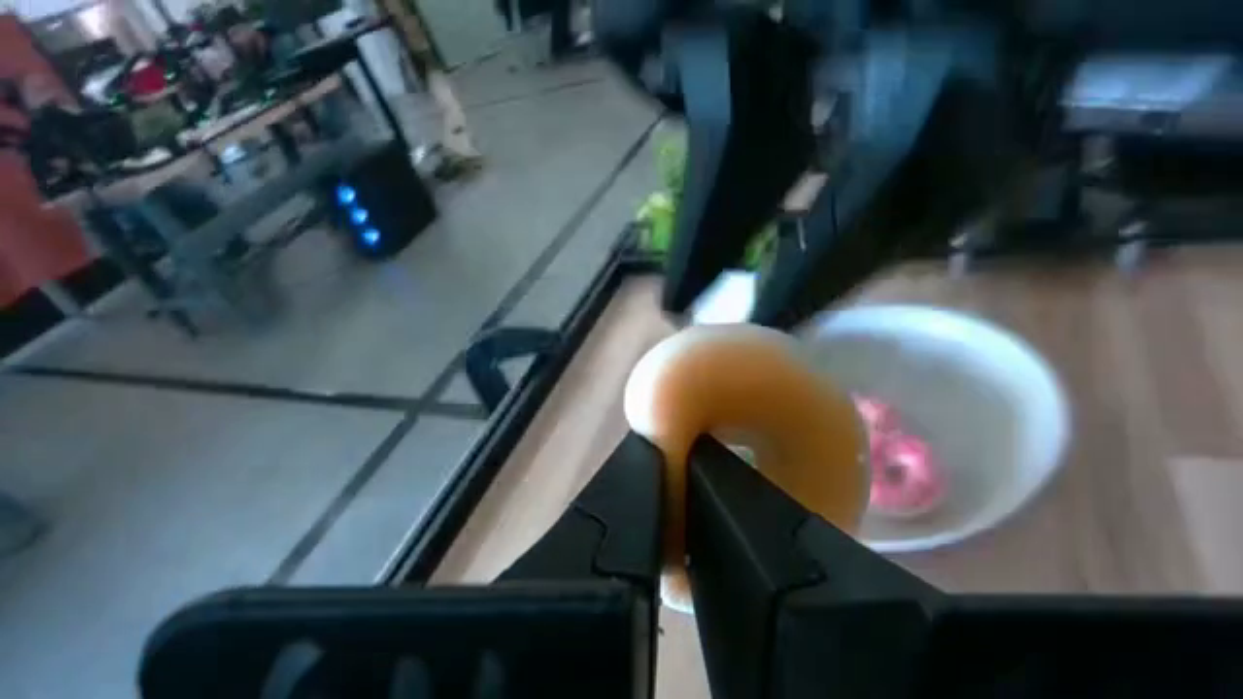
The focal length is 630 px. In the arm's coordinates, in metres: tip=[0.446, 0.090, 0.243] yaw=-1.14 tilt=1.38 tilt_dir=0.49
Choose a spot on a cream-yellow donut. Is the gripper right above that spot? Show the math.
Cream-yellow donut: at (723, 381)
Going straight down, the gripper lands at: (683, 466)
Error right in the image ≈ 0.010 m
Error up in the image ≈ 0.002 m
Image right, in the arm's axes = (cos(yaw), sin(yaw)) = (cos(-1.14), sin(-1.14)) = (0.418, -0.909)
Image up, in the arm's axes = (-sin(yaw), cos(yaw)) = (0.909, 0.418)
Move = error right × image right + error up × image up = 0.010 × (0.418, -0.909) + 0.002 × (0.909, 0.418) = (0.006, -0.008) m
New position = tip + move = (0.446, 0.090) + (0.006, -0.008) = (0.452, 0.082) m
Distance to move = √(0.006² + (-0.008)²) = 0.010 m
Lined up (within 0.02 m)? 0.010 < 0.02, so yes
